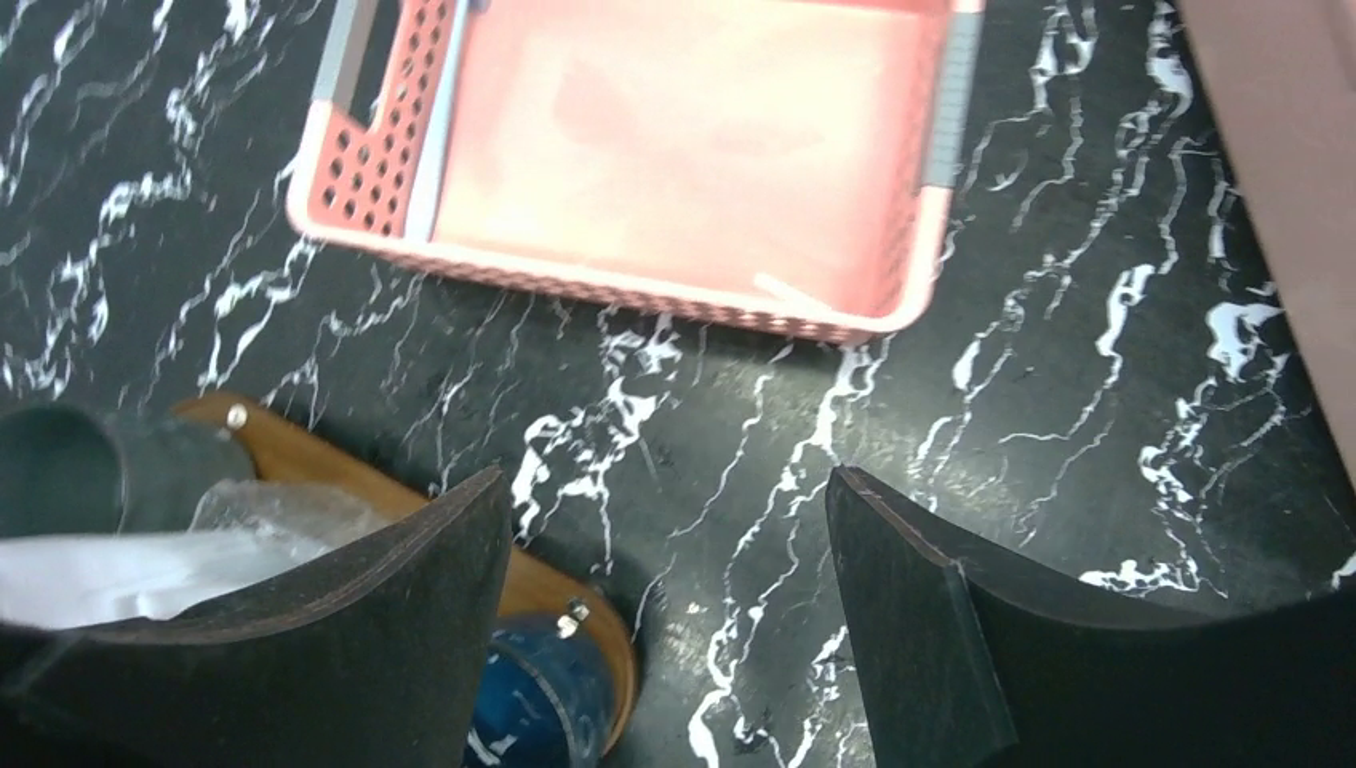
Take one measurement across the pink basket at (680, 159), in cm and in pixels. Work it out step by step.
Real size: about 30.0 cm
Edge pixels: (295, 171), (955, 171)
Size in the image = 955 - 295 = 660 px
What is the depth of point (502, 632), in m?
0.282
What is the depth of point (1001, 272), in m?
0.361
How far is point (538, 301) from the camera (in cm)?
39.2
